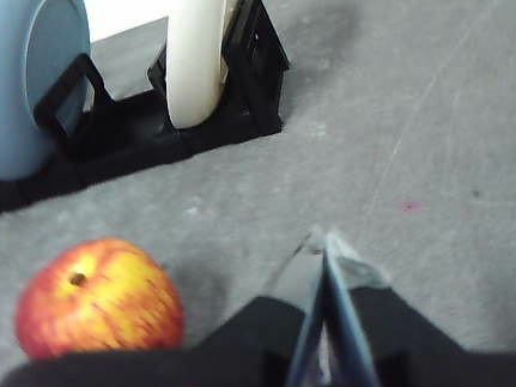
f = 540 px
* **finger-to-blue plate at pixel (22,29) gap:** 35.5cm
* **finger-to-apple gap:** 15.9cm
